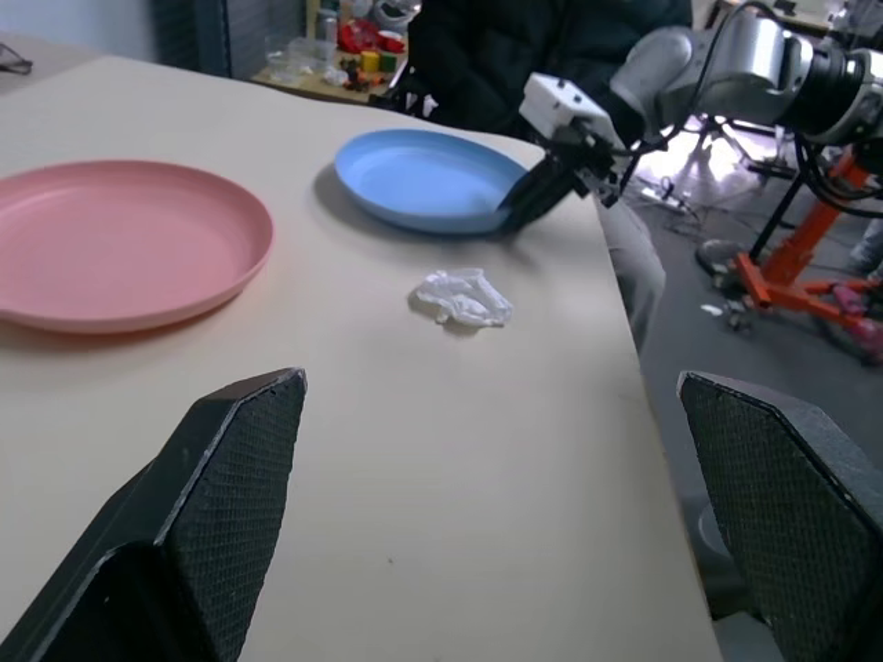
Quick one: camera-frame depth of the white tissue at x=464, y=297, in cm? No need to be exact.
38
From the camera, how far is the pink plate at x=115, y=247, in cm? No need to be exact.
36
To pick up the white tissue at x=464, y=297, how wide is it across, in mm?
60
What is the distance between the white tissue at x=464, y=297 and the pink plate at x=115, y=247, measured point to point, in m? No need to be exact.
0.24
